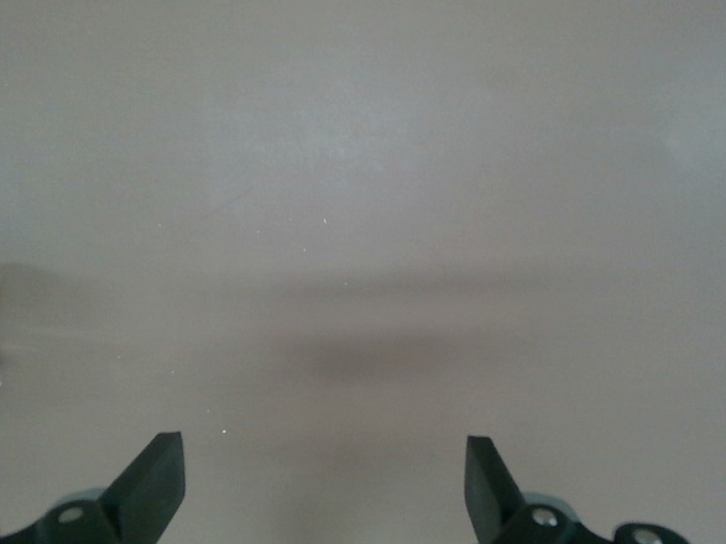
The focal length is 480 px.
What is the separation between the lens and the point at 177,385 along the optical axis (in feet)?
1.972

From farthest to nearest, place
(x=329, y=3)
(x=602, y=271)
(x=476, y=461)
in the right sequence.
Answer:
(x=602, y=271) > (x=329, y=3) > (x=476, y=461)

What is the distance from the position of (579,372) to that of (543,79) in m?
0.361

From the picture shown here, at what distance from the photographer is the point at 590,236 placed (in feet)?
1.900

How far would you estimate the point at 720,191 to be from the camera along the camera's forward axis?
0.572 m

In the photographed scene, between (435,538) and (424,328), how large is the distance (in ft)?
0.958

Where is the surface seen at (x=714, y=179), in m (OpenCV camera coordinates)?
(0.422, -0.111, 0.570)

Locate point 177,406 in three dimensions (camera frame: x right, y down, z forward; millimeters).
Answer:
(-236, 171, 605)

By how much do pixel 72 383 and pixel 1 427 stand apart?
11.1cm

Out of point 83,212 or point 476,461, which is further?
point 83,212

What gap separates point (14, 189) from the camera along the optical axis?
56.2 cm

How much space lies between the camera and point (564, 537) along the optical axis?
0.323 ft

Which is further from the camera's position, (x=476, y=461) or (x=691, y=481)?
(x=691, y=481)

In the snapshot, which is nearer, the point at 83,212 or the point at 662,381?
the point at 83,212

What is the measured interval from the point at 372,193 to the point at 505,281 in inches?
7.63

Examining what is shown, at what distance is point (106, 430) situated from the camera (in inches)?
23.97

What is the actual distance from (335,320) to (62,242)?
0.343 metres

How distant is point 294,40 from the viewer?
0.541 m

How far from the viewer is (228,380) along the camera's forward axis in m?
0.601

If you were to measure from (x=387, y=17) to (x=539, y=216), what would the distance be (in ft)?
0.953

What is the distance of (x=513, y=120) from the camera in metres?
0.557

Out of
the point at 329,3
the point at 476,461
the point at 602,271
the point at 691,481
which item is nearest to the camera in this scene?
the point at 476,461

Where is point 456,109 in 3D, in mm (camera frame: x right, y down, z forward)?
(109, -189, 555)
